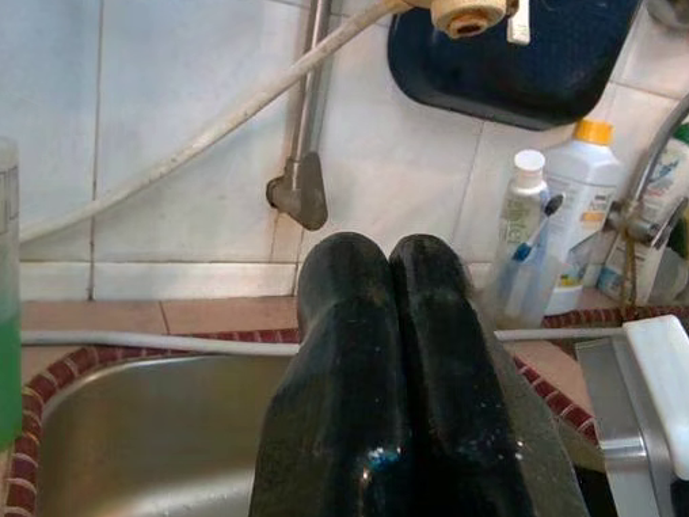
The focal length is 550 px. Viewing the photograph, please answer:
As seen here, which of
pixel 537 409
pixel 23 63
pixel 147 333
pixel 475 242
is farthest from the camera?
pixel 475 242

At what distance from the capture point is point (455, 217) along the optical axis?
0.64m

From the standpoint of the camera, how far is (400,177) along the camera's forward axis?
0.58 meters

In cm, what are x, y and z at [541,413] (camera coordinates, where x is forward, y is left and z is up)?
(6.5, -2.4, -1.9)

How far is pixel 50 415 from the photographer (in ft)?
1.16

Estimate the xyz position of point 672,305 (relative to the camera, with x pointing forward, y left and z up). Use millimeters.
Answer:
(757, -458, -66)

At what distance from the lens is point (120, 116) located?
433mm

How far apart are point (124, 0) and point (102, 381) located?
287 millimetres

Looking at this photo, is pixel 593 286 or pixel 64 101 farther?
pixel 593 286

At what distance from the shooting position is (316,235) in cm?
55.7

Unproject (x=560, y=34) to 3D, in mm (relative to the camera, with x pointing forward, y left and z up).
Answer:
(531, -215, 222)

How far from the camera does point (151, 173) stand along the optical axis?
44.5 cm

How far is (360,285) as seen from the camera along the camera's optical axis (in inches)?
3.26

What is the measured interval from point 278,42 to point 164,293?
24.8cm

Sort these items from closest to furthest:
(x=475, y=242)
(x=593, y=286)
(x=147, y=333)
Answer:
(x=147, y=333), (x=475, y=242), (x=593, y=286)

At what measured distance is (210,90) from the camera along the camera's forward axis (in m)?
0.46

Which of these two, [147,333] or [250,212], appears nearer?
[147,333]

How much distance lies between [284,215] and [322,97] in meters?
0.12

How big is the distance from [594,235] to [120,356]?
0.52m

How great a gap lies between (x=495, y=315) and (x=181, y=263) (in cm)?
32.9

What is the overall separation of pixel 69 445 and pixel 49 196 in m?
0.19

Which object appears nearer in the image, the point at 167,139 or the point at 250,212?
the point at 167,139

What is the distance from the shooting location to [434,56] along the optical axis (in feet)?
1.64
